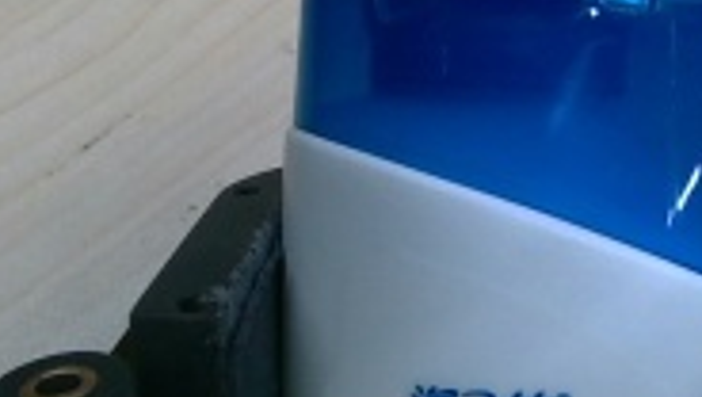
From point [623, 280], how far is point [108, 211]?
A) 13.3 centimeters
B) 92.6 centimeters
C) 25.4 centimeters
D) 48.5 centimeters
A
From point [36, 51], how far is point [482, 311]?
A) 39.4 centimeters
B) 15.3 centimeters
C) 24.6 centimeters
B
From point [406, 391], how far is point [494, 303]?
1.1 centimeters
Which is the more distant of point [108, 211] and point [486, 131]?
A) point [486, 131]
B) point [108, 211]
B
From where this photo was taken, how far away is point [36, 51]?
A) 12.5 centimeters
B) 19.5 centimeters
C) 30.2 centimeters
B
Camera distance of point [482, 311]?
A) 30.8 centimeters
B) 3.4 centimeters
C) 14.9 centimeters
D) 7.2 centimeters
D
